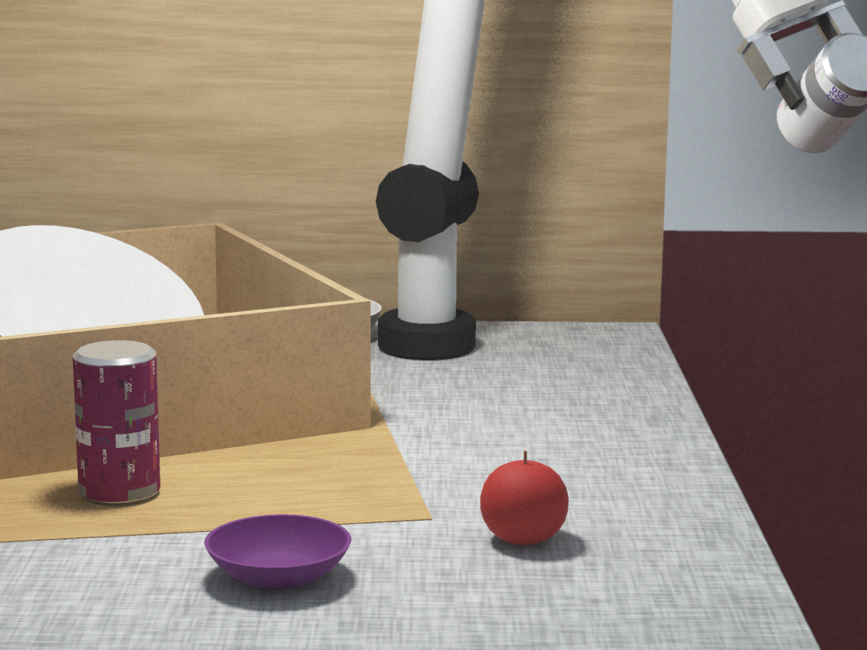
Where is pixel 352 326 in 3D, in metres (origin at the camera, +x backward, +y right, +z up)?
(-1.606, -0.073, -0.002)

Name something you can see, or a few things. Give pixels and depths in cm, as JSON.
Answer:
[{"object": "bowl", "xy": [277, 549], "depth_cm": 132.9}, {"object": "can", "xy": [116, 422], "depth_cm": 141.3}]

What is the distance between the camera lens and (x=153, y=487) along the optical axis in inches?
56.91

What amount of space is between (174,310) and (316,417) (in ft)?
0.683

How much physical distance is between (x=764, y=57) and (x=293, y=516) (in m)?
0.654

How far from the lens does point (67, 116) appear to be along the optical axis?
2037 mm

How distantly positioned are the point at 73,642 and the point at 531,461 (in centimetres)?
37.5

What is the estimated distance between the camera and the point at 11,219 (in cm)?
206.7

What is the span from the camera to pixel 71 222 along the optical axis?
2068mm

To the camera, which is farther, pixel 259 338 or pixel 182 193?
pixel 182 193

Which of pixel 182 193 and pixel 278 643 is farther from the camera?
pixel 182 193

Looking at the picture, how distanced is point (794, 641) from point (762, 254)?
4664 millimetres

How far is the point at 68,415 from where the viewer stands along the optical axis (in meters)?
1.506

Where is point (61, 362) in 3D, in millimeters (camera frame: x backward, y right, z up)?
(-1493, -310, -31)

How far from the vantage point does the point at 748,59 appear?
1.684m

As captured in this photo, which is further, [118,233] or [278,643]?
[118,233]

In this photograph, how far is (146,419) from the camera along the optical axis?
1.426m

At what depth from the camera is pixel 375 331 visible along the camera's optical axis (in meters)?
1.985
